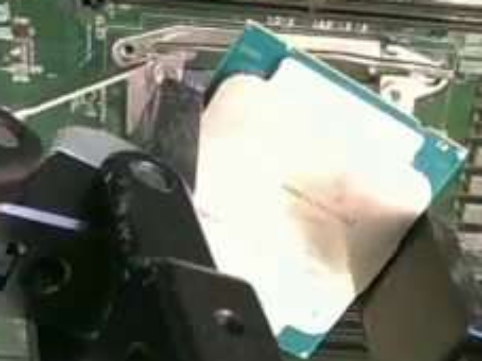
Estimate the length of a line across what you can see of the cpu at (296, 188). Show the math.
True size ≈ 4.2 cm
Endpoints: (203, 115), (387, 259)
Size in pixels = √((387 - 203)² + (259 - 115)²) = 234 px
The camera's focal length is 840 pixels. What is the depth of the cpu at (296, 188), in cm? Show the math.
Depth = focal length × true size / size in pixels = 840 × 4.2 / 234 = 15.1 cm
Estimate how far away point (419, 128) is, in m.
0.143
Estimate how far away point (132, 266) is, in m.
0.094
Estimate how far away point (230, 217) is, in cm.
14.8
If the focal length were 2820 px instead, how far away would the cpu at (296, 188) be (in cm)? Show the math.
Depth = focal length × true size / size in pixels = 2820 × 4.2 / 234 = 50.6 cm
